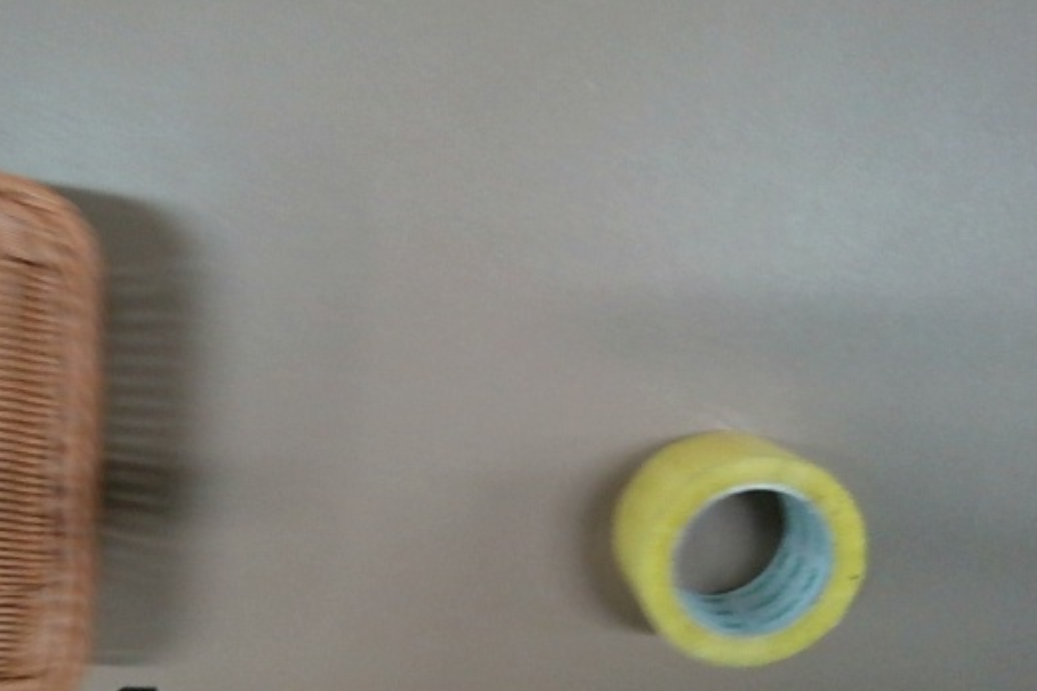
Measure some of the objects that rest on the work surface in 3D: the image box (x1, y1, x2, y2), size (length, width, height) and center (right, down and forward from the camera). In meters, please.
yellow tape roll: [613, 431, 865, 665]; [0.115, 0.105, 0.048]; [0.106, 0.100, 0.392] m

